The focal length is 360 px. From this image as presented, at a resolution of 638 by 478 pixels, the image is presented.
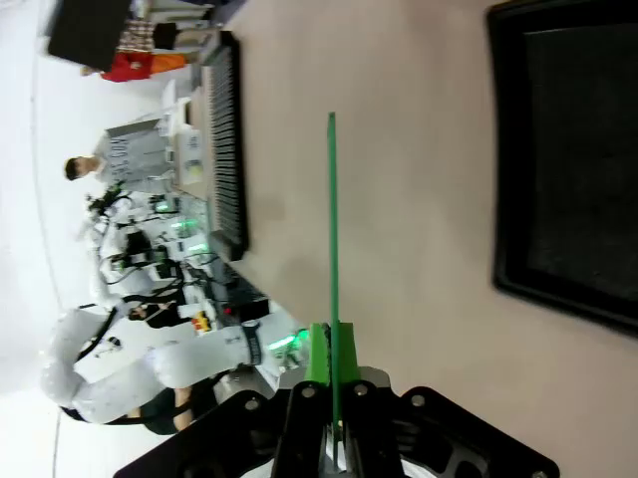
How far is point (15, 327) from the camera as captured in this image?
12.108ft

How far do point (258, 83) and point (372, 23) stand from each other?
321mm

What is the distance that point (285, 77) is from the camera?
1.602 feet

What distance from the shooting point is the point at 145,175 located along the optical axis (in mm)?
2639

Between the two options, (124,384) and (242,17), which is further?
(124,384)

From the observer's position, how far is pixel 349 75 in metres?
0.361

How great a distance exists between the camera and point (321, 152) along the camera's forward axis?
1.442 feet

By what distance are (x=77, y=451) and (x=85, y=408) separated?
10.299ft

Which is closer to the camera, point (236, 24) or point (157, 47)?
point (236, 24)

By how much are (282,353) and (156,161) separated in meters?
2.307

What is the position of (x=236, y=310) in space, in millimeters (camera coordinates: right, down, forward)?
(-555, 423, 2304)

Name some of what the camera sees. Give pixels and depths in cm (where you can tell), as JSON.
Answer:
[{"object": "tray", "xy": [568, 170], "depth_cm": 17.8}, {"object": "PCB", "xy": [332, 220]}]

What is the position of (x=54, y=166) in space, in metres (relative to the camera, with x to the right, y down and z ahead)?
(-3.430, -1.024, 3.640)

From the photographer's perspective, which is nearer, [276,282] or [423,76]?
[423,76]

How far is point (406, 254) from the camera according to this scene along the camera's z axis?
33.3 centimetres

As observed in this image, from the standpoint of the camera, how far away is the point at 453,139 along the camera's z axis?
0.262m

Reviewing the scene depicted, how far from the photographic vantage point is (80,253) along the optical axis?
413.3 centimetres

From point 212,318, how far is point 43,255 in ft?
11.836
